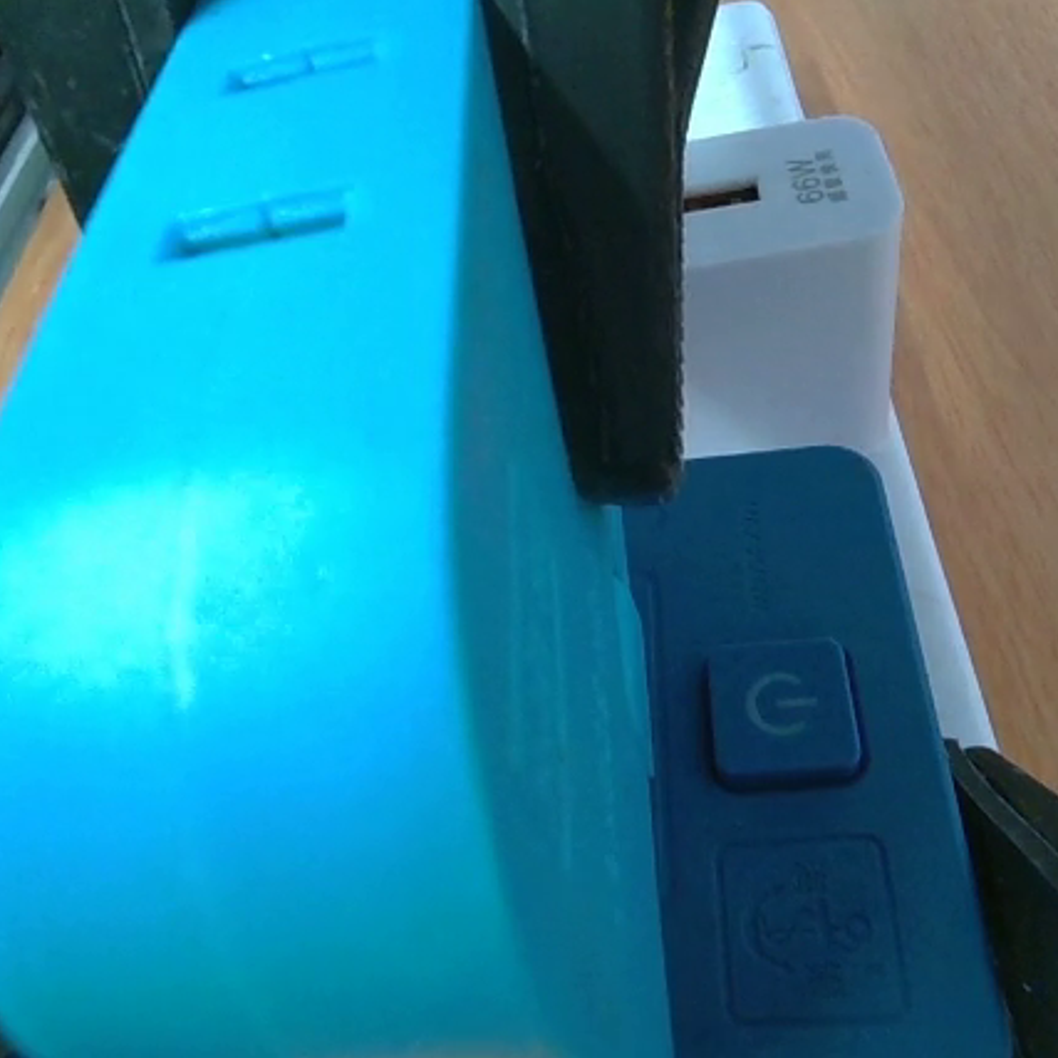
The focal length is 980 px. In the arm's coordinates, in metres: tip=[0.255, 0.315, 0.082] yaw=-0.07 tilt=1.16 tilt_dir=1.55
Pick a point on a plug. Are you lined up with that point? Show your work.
Plug: at (268, 590)
Going straight down, the gripper lands at: (611, 804)
Gap right in the image ≈ -0.003 m
Gap up in the image ≈ -0.019 m, after correcting for the viewing angle (in raw pixels, the point is above the landing spot)
Image right, in the arm's axes = (cos(yaw), sin(yaw)) = (cos(-0.07), sin(-0.07)) = (0.998, -0.070)
Image up, in the arm's axes = (-sin(yaw), cos(yaw)) = (0.070, 0.998)
Move = gap right × image right + gap up × image up = -0.003 × (0.998, -0.070) + (-0.019) × (0.070, 0.998) = (-0.004, -0.019) m
New position = tip + move = (0.255, 0.315) + (-0.004, -0.019) = (0.251, 0.296) m
Length of the move = √((-0.004)² + (-0.019)²) = 0.019 m
Lined up (within 0.02 m)? 0.019 < 0.02, so yes
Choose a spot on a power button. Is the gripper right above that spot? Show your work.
Power button: at (784, 717)
Going straight down, the gripper lands at: (611, 804)
Gap right in the image ≈ 0.017 m
Gap up in the image ≈ -0.001 m
Image right, in the arm's axes = (cos(yaw), sin(yaw)) = (cos(-0.07), sin(-0.07)) = (0.998, -0.070)
Image up, in the arm's axes = (-sin(yaw), cos(yaw)) = (0.070, 0.998)
Move = gap right × image right + gap up × image up = 0.017 × (0.998, -0.070) + (-0.001) × (0.070, 0.998) = (0.017, -0.002) m
New position = tip + move = (0.255, 0.315) + (0.017, -0.002) = (0.272, 0.313) m
Length of the move = √(0.017² + (-0.002)²) = 0.017 m
Lined up (within 0.02 m)? 0.017 < 0.02, so yes
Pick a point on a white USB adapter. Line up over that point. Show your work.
White USB adapter: at (791, 244)
Going straight down, the gripper lands at: (611, 804)
Gap right in the image ≈ 0.026 m
Gap up in the image ≈ 0.072 m
Image right, in the arm's axes = (cos(yaw), sin(yaw)) = (cos(-0.07), sin(-0.07)) = (0.998, -0.070)
Image up, in the arm's axes = (-sin(yaw), cos(yaw)) = (0.070, 0.998)
Move = gap right × image right + gap up × image up = 0.026 × (0.998, -0.070) + 0.072 × (0.070, 0.998) = (0.031, 0.070) m
New position = tip + move = (0.255, 0.315) + (0.031, 0.070) = (0.286, 0.385) m
Length of the move = √(0.031² + 0.070²) = 0.077 m
Lined up before moving (within 0.02 m)? 0.077 ≥ 0.02, so no
